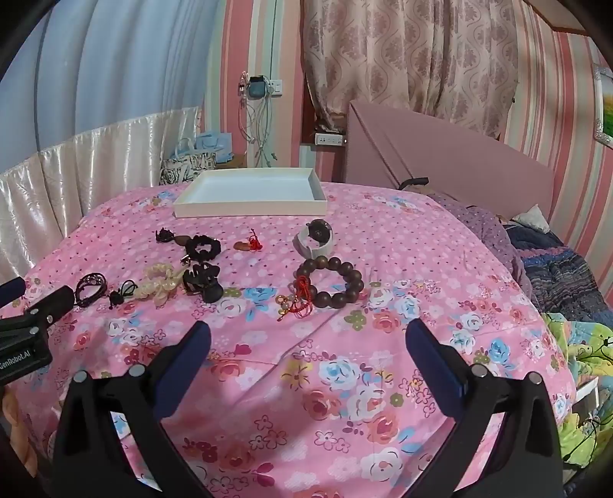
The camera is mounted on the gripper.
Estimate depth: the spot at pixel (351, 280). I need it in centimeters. About 31.7 centimeters.
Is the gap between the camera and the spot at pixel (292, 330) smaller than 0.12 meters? Nope.
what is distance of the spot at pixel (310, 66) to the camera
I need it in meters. About 0.883 meters.
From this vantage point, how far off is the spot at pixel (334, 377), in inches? About 8.1 inches.
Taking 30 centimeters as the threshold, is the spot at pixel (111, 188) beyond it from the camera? Yep.
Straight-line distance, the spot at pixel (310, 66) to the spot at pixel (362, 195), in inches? About 32.3 inches.
